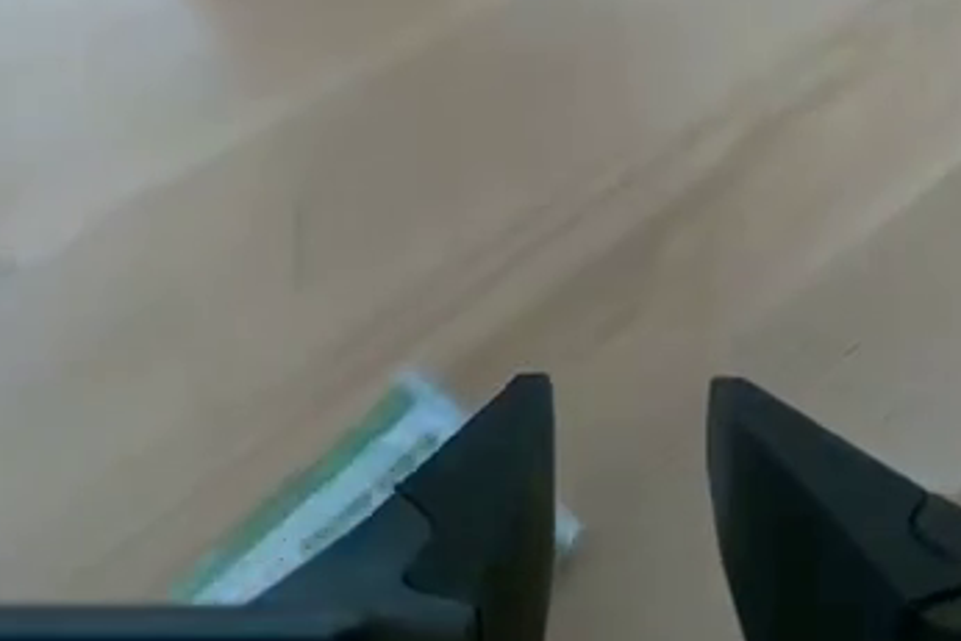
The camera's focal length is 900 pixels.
The distance separating the green-white strip packet seen at x=343, y=486 from the fingertips is 2.8 inches.
